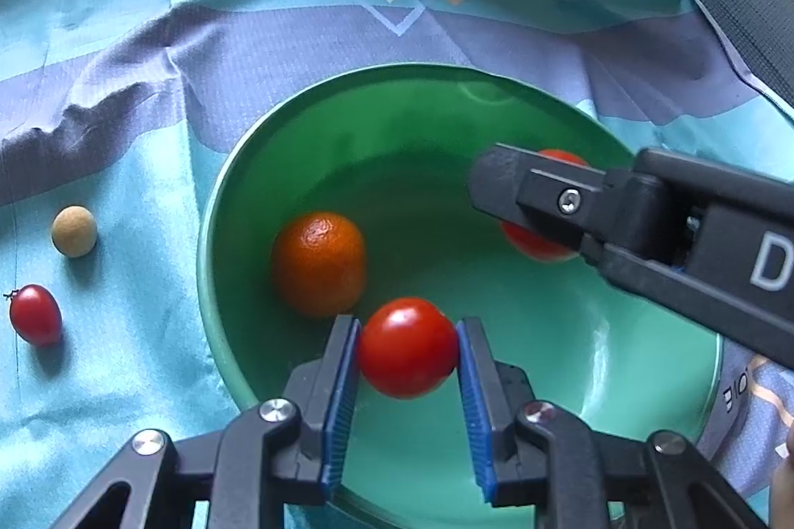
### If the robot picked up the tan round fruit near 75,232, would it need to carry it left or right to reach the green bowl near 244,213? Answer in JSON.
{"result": "right"}

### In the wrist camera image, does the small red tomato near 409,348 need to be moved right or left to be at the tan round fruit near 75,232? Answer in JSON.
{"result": "left"}

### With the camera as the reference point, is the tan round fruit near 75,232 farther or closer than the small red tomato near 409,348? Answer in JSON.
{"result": "farther"}

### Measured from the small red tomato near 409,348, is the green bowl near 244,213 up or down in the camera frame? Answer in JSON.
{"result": "up"}

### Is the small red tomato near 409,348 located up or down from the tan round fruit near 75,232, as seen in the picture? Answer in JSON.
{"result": "down"}

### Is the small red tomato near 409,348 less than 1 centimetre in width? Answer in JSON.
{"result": false}

